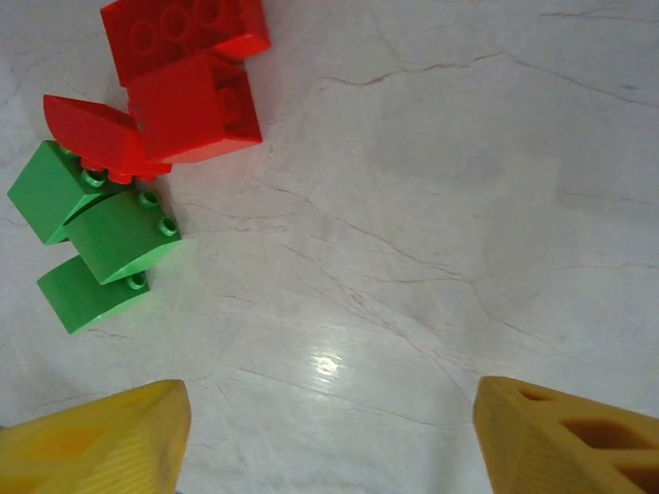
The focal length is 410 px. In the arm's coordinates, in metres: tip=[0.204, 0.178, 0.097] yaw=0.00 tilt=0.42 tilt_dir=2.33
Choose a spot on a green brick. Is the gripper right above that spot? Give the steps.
Green brick: at (54, 189)
Where the gripper would land: (388, 297)
Offset right in the picture ≈ -0.146 m
Offset up in the picture ≈ 0.048 m
Picture right, in the arm's axes = (cos(yaw), sin(yaw)) = (cos(0.00), sin(0.00)) = (1.000, 0.000)
Picture up, in the arm's axes = (-sin(yaw), cos(yaw)) = (0.000, 1.000)
Move = offset right × picture right + offset up × picture up = -0.146 × (1.000, 0.000) + 0.048 × (0.000, 1.000) = (-0.146, 0.048) m
Goal = tip + move = (0.204, 0.178) + (-0.146, 0.048) = (0.058, 0.226) m
Length of the move = √((-0.146)² + 0.048²) = 0.154 m
Lined up (within 0.02 m)? 0.154 ≥ 0.02, so no
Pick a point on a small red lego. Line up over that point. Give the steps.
Small red lego: at (95, 131)
Where the gripper would land: (388, 297)
Offset right in the picture ≈ -0.118 m
Offset up in the picture ≈ 0.072 m
Picture right, in the arm's axes = (cos(yaw), sin(yaw)) = (cos(0.00), sin(0.00)) = (1.000, 0.000)
Picture up, in the arm's axes = (-sin(yaw), cos(yaw)) = (0.000, 1.000)
Move = offset right × picture right + offset up × picture up = -0.118 × (1.000, 0.000) + 0.072 × (0.000, 1.000) = (-0.118, 0.072) m
Goal = tip + move = (0.204, 0.178) + (-0.118, 0.072) = (0.086, 0.250) m
Length of the move = √((-0.118)² + 0.072²) = 0.138 m
Already lined up (within 0.02 m)? 0.138 ≥ 0.02, so no
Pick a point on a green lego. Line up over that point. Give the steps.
Green lego: at (122, 236)
Where the gripper would land: (388, 297)
Offset right in the picture ≈ -0.118 m
Offset up in the picture ≈ 0.026 m
Picture right, in the arm's axes = (cos(yaw), sin(yaw)) = (cos(0.00), sin(0.00)) = (1.000, 0.000)
Picture up, in the arm's axes = (-sin(yaw), cos(yaw)) = (0.000, 1.000)
Move = offset right × picture right + offset up × picture up = -0.118 × (1.000, 0.000) + 0.026 × (0.000, 1.000) = (-0.118, 0.026) m
Goal = tip + move = (0.204, 0.178) + (-0.118, 0.026) = (0.086, 0.204) m
Length of the move = √((-0.118)² + 0.026²) = 0.121 m
Already lined up (within 0.02 m)? 0.121 ≥ 0.02, so no
